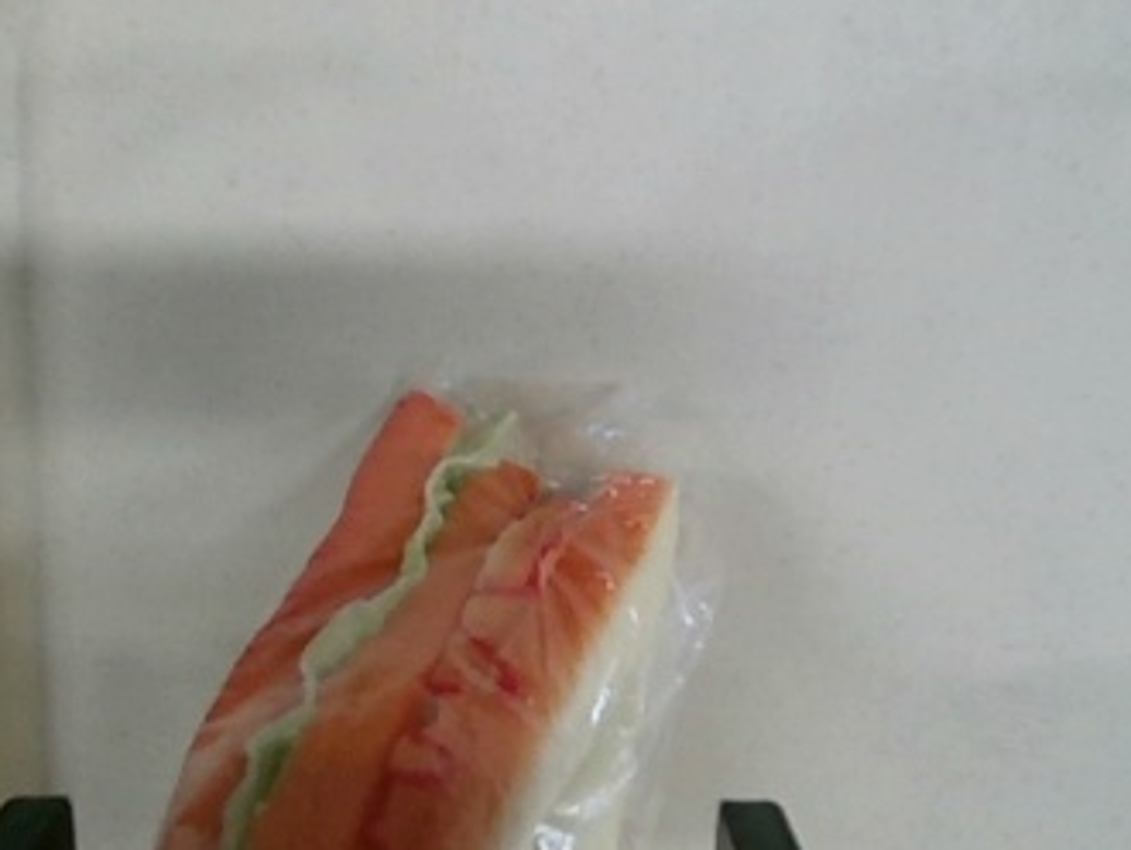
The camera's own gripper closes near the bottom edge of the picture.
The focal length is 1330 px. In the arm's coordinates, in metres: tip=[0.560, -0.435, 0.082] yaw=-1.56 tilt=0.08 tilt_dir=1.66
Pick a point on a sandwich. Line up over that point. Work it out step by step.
Sandwich: at (426, 793)
Where the gripper would land: (404, 837)
Offset right in the image: about 0.004 m
Offset up in the image: about 0.009 m
Image right, in the arm's axes = (cos(yaw), sin(yaw)) = (cos(-1.56), sin(-1.56)) = (0.011, -1.000)
Image up, in the arm's axes = (-sin(yaw), cos(yaw)) = (1.000, 0.011)
Move = offset right * image right + offset up * image up = 0.004 * (0.011, -1.000) + 0.009 * (1.000, 0.011) = (0.009, -0.004) m
Target = tip + move = (0.560, -0.435) + (0.009, -0.004) = (0.569, -0.439) m
Distance to move = sqrt(0.009^2 + (-0.004)^2) = 0.010 m
Already lined up (within 0.02 m)? 0.010 < 0.02, so yes
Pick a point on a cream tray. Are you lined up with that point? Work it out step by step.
Cream tray: at (1108, 258)
Where the gripper would land: (404, 837)
Offset right in the image: about 0.108 m
Offset up in the image: about 0.066 m
Image right, in the arm's axes = (cos(yaw), sin(yaw)) = (cos(-1.56), sin(-1.56)) = (0.011, -1.000)
Image up, in the arm's axes = (-sin(yaw), cos(yaw)) = (1.000, 0.011)
Move = offset right * image right + offset up * image up = 0.108 * (0.011, -1.000) + 0.066 * (1.000, 0.011) = (0.067, -0.107) m
Target = tip + move = (0.560, -0.435) + (0.067, -0.107) = (0.627, -0.542) m
Distance to move = sqrt(0.067^2 + (-0.107)^2) = 0.126 m
Lined up (within 0.02 m)? 0.126 >= 0.02, so no
